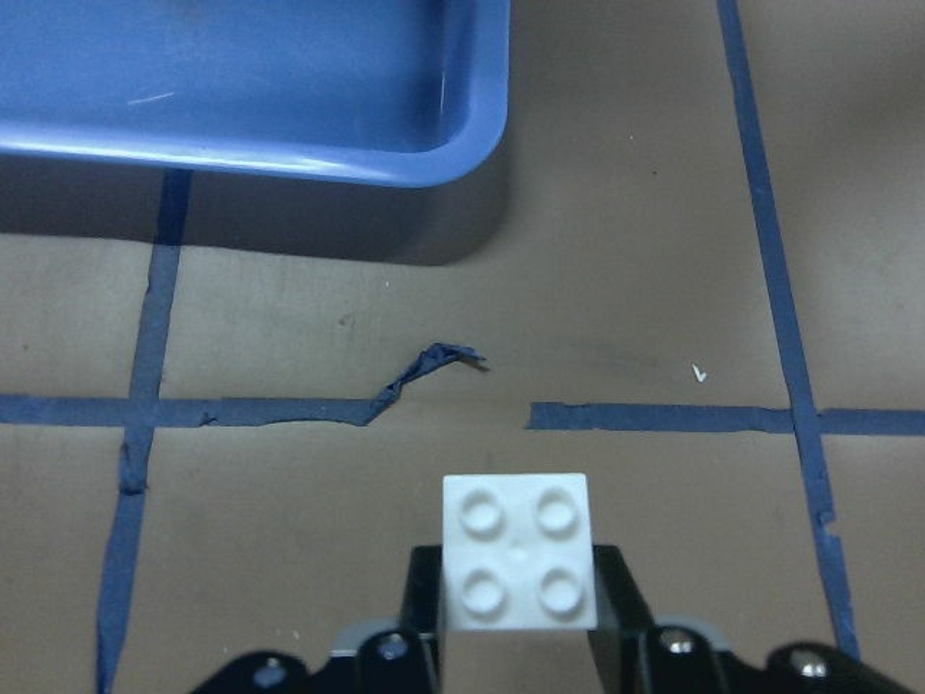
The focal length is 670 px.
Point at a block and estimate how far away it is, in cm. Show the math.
Position in the image: (518, 560)
Endpoints: (517, 474), (520, 627)
Apparent size = √((520 - 517)² + (627 - 474)²) = 153 px
Actual size ≈ 3.1 cm
Depth = focal length · actual size / apparent size = 670 · 3.1 / 153 = 13.6 cm
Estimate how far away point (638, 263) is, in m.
0.270
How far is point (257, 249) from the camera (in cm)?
25.5
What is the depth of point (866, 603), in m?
0.234
